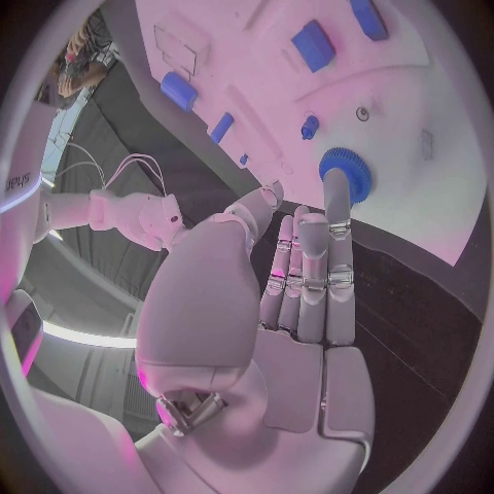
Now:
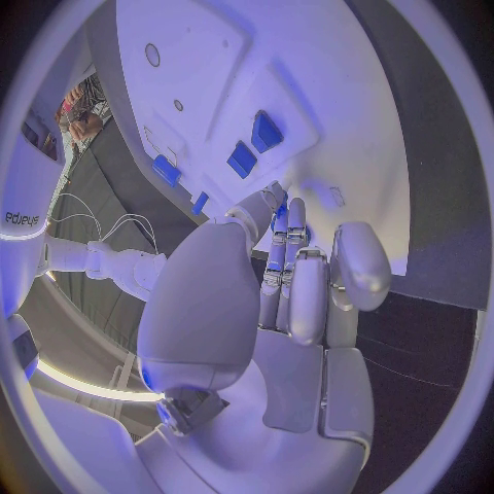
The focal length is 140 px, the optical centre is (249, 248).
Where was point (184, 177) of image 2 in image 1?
[201, 99]
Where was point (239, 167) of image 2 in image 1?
[313, 52]
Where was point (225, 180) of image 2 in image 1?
[264, 93]
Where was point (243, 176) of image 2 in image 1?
[315, 69]
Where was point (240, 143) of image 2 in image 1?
[313, 24]
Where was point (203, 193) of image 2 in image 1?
[226, 115]
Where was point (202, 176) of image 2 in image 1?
[228, 91]
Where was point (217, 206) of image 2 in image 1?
[244, 131]
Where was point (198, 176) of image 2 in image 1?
[221, 93]
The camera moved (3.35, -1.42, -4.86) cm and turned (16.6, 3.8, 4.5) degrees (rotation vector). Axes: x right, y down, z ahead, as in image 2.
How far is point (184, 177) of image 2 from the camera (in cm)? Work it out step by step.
Match in image 1: (201, 99)
Lens distortion: too large to triangulate
Estimated depth ≈ 28.1 cm
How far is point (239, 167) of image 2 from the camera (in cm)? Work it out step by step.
Match in image 1: (313, 52)
Lens distortion: too large to triangulate
Estimated depth ≈ 11.5 cm
